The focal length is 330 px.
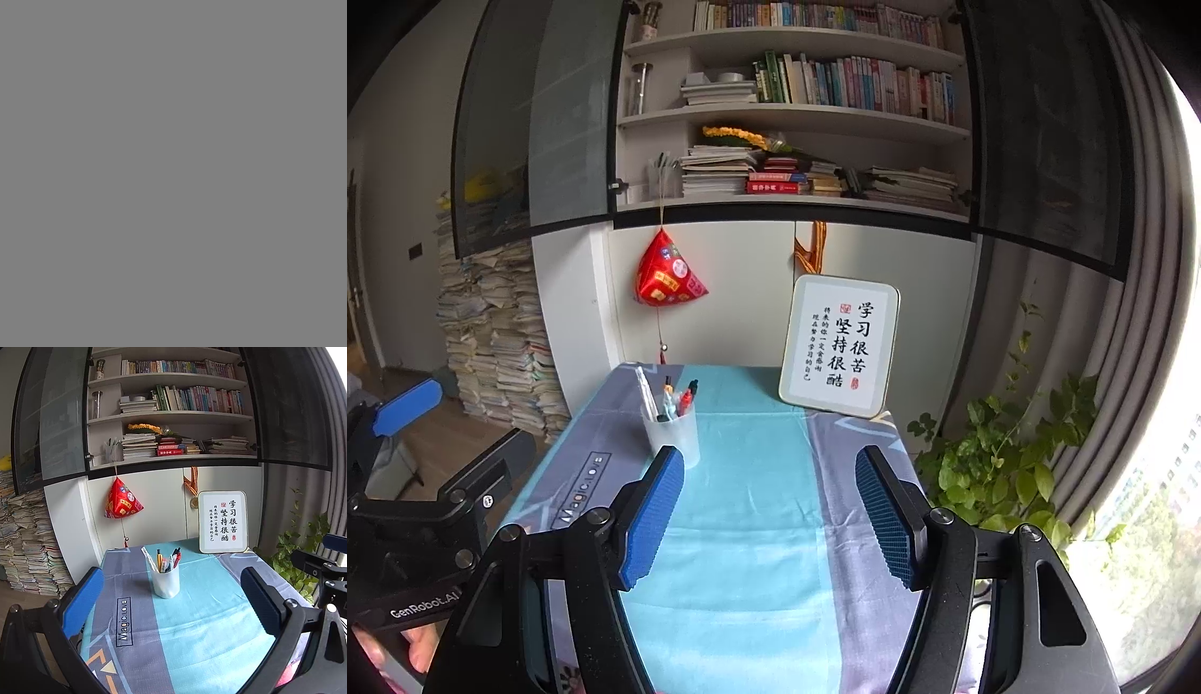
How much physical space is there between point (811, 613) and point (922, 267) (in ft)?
2.747

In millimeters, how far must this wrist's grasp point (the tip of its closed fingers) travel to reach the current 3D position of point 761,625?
251

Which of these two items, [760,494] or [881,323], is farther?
[881,323]

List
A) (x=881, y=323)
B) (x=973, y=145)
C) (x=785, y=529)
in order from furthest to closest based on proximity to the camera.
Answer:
(x=973, y=145), (x=881, y=323), (x=785, y=529)

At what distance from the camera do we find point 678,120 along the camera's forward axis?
716mm

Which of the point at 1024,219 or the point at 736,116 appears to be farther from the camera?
the point at 736,116

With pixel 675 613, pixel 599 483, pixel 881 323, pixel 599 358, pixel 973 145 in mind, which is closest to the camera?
pixel 675 613

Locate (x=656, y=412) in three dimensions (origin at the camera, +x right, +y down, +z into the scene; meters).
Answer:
(-0.163, 0.068, 0.446)

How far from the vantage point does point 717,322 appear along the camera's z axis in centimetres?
90.3

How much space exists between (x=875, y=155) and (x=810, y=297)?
27.89 inches

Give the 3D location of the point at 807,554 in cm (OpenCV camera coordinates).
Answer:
(4.2, 21.5, 32.9)

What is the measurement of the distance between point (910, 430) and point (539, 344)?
1261 mm

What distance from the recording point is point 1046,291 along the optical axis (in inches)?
21.61

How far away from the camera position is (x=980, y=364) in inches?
34.28

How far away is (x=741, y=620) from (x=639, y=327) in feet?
2.771

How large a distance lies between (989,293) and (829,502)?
0.811 metres

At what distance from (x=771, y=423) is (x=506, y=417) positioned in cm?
141.9

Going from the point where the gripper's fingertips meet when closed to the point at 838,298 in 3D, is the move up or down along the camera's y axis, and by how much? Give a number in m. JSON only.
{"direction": "up", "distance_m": 0.155}

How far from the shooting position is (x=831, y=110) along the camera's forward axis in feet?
2.148

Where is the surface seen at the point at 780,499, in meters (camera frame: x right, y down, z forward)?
(0.012, 0.176, 0.406)

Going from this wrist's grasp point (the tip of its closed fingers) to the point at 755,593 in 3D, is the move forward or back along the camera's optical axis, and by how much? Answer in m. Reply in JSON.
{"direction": "forward", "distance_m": 0.155}

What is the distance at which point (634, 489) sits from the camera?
0.088m

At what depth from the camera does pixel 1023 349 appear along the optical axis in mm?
482

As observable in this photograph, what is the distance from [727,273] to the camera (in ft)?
2.751

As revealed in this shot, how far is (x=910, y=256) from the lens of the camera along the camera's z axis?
795 millimetres

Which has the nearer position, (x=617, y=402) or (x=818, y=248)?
(x=617, y=402)

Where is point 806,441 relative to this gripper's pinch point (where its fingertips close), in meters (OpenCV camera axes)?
(0.054, 0.085, 0.382)
